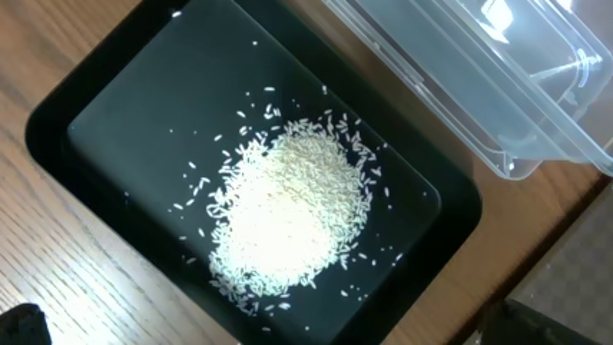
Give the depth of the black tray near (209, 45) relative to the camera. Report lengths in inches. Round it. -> 14
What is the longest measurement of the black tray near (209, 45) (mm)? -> 288
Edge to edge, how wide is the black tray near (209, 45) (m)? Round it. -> 0.20
